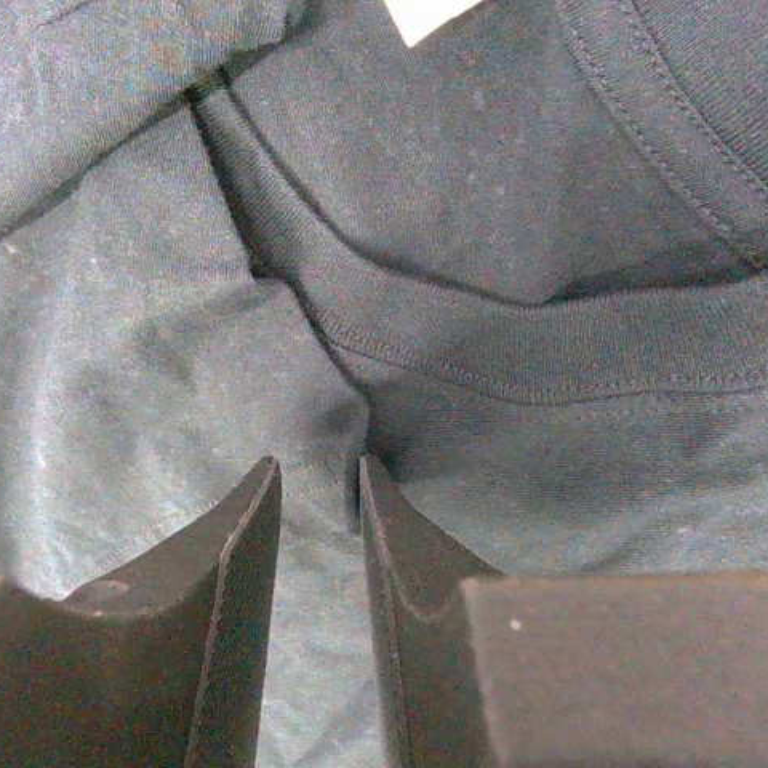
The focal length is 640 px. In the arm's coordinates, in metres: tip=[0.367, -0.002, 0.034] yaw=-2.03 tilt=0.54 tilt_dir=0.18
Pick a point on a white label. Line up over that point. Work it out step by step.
White label: pixel (424, 23)
Where the gripper would land: (331, 452)
Offset right in the picture ≈ 0.019 m
Offset up in the picture ≈ 0.092 m
Picture right, in the arm's axes = (cos(yaw), sin(yaw)) = (cos(-2.03), sin(-2.03)) = (-0.443, -0.896)
Picture up, in the arm's axes = (-sin(yaw), cos(yaw)) = (0.896, -0.443)
Move = offset right × picture right + offset up × picture up = 0.019 × (-0.443, -0.896) + 0.092 × (0.896, -0.443) = (0.074, -0.058) m
Goal = tip + move = (0.367, -0.002) + (0.074, -0.058) = (0.441, -0.060) m
Distance to move = √(0.074² + (-0.058)²) = 0.094 m
Lined up before moving (within 0.02 m)? 0.094 ≥ 0.02, so no
